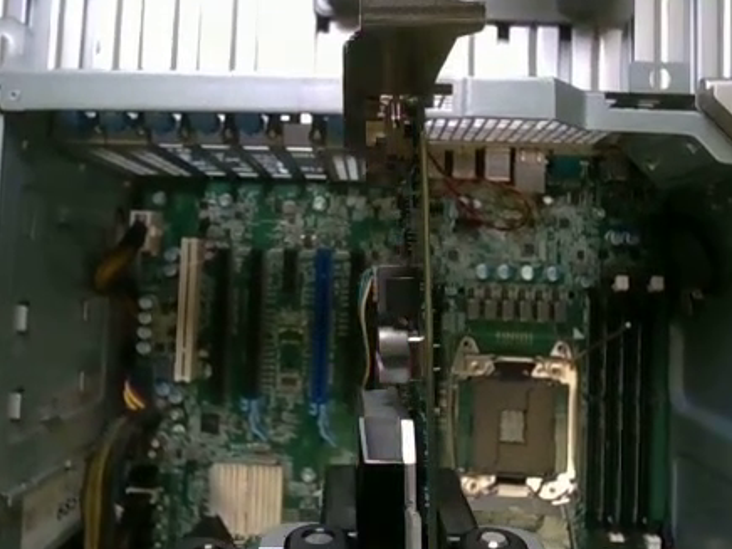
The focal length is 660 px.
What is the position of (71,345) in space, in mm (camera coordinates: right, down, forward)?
(-152, 36, 337)

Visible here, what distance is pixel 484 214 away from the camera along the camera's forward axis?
15.94 inches

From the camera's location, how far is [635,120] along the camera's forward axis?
0.887ft

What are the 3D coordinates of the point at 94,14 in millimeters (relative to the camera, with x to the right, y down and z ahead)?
(-183, -175, 426)

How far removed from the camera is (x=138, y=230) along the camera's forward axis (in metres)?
0.356

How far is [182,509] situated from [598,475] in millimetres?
250

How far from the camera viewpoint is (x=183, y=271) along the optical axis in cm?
39.4

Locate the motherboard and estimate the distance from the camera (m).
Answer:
(289,329), 0.406 m

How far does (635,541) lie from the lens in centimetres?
38.6

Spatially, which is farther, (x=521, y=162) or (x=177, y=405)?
(x=177, y=405)

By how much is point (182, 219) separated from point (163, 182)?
26mm

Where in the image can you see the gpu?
(428, 262)

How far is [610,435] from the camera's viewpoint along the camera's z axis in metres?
0.401

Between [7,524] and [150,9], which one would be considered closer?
[7,524]

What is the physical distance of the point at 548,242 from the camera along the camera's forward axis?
1.330 feet

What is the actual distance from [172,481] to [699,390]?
0.310m

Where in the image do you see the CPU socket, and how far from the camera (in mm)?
(517, 415), 403 mm

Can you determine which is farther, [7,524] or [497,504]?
[497,504]

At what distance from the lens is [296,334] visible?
405 millimetres

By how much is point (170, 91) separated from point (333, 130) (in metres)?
0.074
